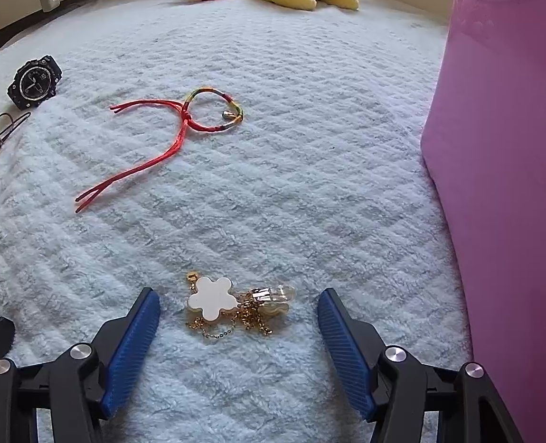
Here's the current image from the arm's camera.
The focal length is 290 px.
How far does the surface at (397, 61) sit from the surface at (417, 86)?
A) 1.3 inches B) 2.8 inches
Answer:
B
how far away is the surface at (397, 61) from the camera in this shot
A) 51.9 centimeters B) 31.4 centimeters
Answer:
B
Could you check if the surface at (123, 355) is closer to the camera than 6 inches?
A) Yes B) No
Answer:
A
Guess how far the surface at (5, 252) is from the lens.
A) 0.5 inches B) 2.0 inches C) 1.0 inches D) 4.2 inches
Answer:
D
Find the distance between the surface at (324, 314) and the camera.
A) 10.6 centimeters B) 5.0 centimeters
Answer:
A
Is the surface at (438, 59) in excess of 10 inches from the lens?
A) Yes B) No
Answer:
A
